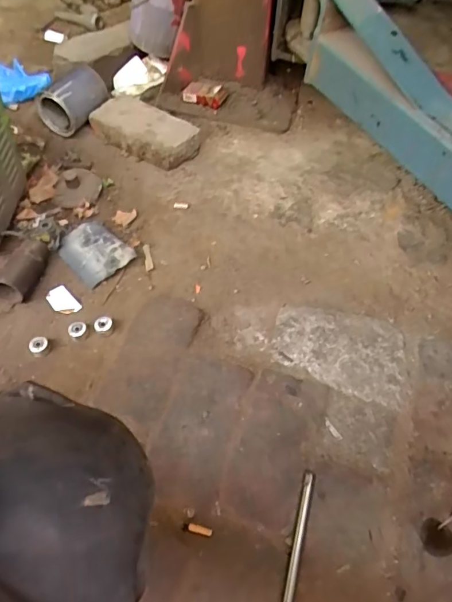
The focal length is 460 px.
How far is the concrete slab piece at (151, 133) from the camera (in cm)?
102.4
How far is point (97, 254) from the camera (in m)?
0.880
